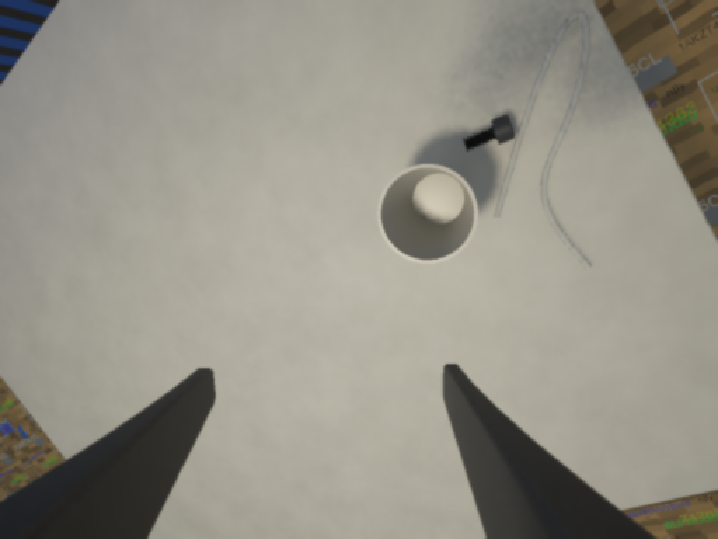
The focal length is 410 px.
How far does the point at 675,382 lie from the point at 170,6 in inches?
27.21

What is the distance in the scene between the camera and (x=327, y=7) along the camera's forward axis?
417mm

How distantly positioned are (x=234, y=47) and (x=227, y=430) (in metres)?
0.542

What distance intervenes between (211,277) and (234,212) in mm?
104

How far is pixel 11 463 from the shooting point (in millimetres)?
2009

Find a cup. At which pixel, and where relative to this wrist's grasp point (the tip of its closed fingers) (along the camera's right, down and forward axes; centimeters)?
[428, 214], offset (8.6, -9.7, 31.7)

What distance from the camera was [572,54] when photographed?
14.57 inches

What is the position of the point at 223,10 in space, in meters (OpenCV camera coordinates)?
(-0.149, -0.284, 0.448)

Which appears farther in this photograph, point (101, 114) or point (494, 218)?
point (101, 114)

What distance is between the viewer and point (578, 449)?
48.5 centimetres

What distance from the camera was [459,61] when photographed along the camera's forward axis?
39.8 centimetres

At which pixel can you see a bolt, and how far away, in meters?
(490, 135), 0.394 meters

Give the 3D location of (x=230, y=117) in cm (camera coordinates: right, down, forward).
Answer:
(-15.2, -18.1, 48.3)

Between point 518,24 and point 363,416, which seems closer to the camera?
point 518,24

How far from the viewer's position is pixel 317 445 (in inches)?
23.65

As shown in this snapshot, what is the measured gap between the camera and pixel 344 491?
0.614 m

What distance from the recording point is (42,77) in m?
0.542

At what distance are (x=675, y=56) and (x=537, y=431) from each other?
817 mm

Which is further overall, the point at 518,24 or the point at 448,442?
the point at 448,442
